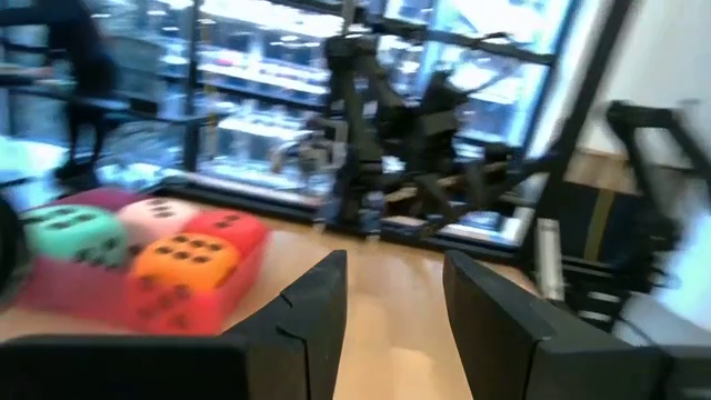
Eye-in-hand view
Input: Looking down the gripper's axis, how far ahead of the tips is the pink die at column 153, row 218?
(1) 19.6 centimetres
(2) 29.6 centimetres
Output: (2)
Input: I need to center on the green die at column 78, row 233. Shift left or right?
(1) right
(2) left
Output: (2)
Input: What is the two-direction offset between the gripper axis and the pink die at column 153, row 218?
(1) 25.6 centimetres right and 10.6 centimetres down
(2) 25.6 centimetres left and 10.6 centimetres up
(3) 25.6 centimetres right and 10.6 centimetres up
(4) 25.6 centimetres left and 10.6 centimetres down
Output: (4)
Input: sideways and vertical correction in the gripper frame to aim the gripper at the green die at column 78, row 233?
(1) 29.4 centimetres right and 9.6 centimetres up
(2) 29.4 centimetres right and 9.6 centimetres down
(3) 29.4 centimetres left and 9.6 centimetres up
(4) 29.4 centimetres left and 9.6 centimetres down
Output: (4)
